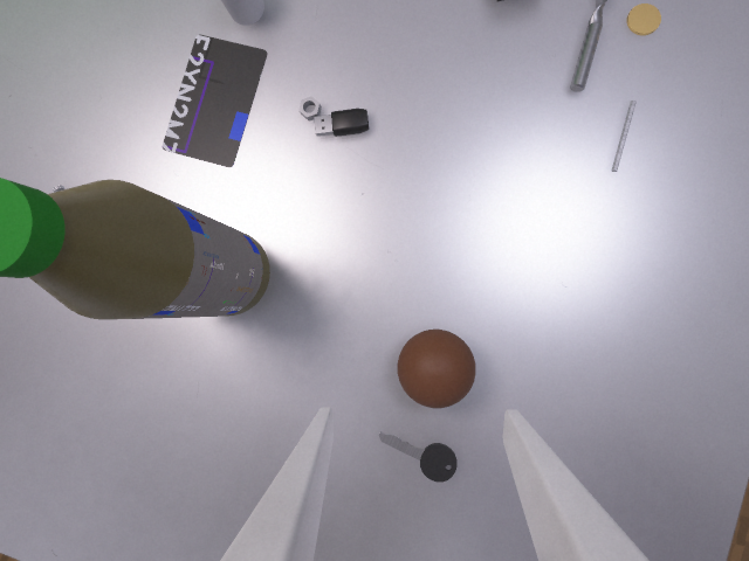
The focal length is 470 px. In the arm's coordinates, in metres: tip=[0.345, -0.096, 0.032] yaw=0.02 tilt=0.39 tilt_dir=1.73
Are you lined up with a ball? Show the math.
Ball: at (437, 368)
Where the gripper would land: (418, 390)
Gap right in the image ≈ 0.010 m
Gap up in the image ≈ 0.013 m
Image right, in the arm's axes = (cos(yaw), sin(yaw)) = (cos(0.02), sin(0.02)) = (1.000, 0.020)
Image up, in the arm's axes = (-sin(yaw), cos(yaw)) = (-0.020, 1.000)
Move = gap right * image right + gap up * image up = 0.010 * (1.000, 0.020) + 0.013 * (-0.020, 1.000) = (0.010, 0.013) m
Target = tip + move = (0.345, -0.096) + (0.010, 0.013) = (0.355, -0.083) m
Length of the move = sqrt(0.010^2 + 0.013^2) = 0.016 m
Lined up (within 0.02 m)? 0.016 < 0.02, so yes
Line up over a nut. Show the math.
Nut: at (307, 104)
Where the gripper would land: (418, 390)
Gap right in the image ≈ -0.074 m
Gap up in the image ≈ 0.184 m
Image right, in the arm's axes = (cos(yaw), sin(yaw)) = (cos(0.02), sin(0.02)) = (1.000, 0.020)
Image up, in the arm's axes = (-sin(yaw), cos(yaw)) = (-0.020, 1.000)
Move = gap right * image right + gap up * image up = -0.074 * (1.000, 0.020) + 0.184 * (-0.020, 1.000) = (-0.078, 0.183) m
Target = tip + move = (0.345, -0.096) + (-0.078, 0.183) = (0.267, 0.087) m
Length of the move = sqrt((-0.078)^2 + 0.183^2) = 0.199 m
Lined up before moving (within 0.02 m)? 0.199 >= 0.02, so no
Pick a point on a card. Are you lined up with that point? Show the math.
Card: at (214, 101)
Where the gripper would land: (418, 390)
Gap right in the image ≈ -0.141 m
Gap up in the image ≈ 0.190 m
Image right, in the arm's axes = (cos(yaw), sin(yaw)) = (cos(0.02), sin(0.02)) = (1.000, 0.020)
Image up, in the arm's axes = (-sin(yaw), cos(yaw)) = (-0.020, 1.000)
Move = gap right * image right + gap up * image up = -0.141 * (1.000, 0.020) + 0.190 * (-0.020, 1.000) = (-0.145, 0.187) m
Target = tip + move = (0.345, -0.096) + (-0.145, 0.187) = (0.200, 0.091) m
Length of the move = sqrt((-0.145)^2 + 0.187^2) = 0.237 m
Lined up (within 0.02 m)? 0.237 >= 0.02, so no
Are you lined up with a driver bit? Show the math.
Driver bit: at (624, 136)
Where the gripper would land: (418, 390)
Gap right in the image ≈ 0.130 m
Gap up in the image ≈ 0.155 m
Image right, in the arm's axes = (cos(yaw), sin(yaw)) = (cos(0.02), sin(0.02)) = (1.000, 0.020)
Image up, in the arm's axes = (-sin(yaw), cos(yaw)) = (-0.020, 1.000)
Move = gap right * image right + gap up * image up = 0.130 * (1.000, 0.020) + 0.155 * (-0.020, 1.000) = (0.127, 0.158) m
Target = tip + move = (0.345, -0.096) + (0.127, 0.158) = (0.472, 0.062) m
Length of the move = sqrt(0.127^2 + 0.158^2) = 0.203 m
Lined up (within 0.02 m)? 0.203 >= 0.02, so no
